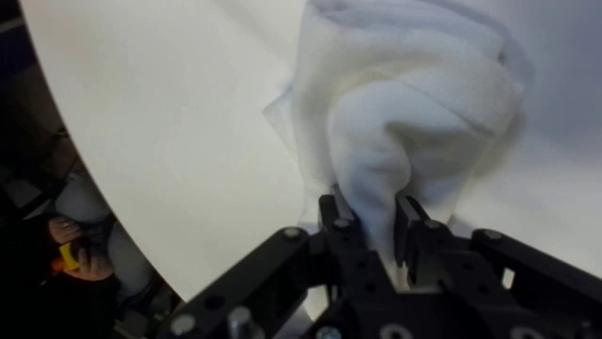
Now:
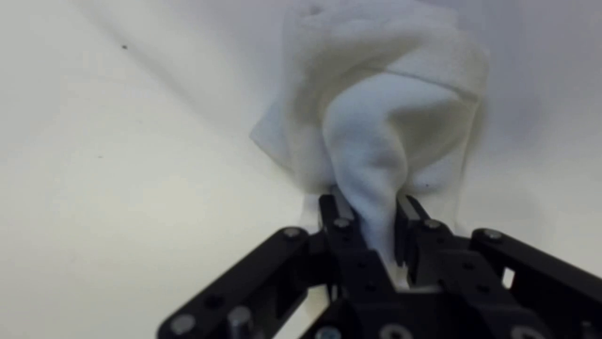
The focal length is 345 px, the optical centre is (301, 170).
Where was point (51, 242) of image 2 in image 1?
[213, 60]
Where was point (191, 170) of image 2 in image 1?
out of view
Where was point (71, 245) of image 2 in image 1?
[237, 61]
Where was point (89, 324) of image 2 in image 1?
[258, 173]
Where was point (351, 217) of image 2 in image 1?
on the gripper
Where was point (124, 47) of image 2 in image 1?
out of view
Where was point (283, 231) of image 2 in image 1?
on the gripper
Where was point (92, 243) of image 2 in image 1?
[262, 56]
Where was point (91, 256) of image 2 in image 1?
[262, 77]
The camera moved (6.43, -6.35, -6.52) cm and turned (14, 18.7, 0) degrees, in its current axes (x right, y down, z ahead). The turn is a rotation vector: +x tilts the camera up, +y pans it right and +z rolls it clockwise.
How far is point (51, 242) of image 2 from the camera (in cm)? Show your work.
Same point in image 1: (213, 60)
Lens distortion: small
Corrected for the turn = (213, 60) rotated by (-14, -18.7, 0) degrees = (85, 139)
Parallax in y = 139 − 242 = -103 px
Pixels from centre = 139 − 170 = -31 px
Depth = (focal length × move down − pixels from centre × move ahead) ÷ parallax = (345 × (-6.35) − (-31) × (-6.52)) ÷ (-103) = (-2190.75 − 202.12) ÷ (-103) = -2392.87 ÷ (-103) = 23.2 cm
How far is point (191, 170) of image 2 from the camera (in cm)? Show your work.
Same point in image 1: out of view, so can't triangulate
Depth ≈ 19.7 cm
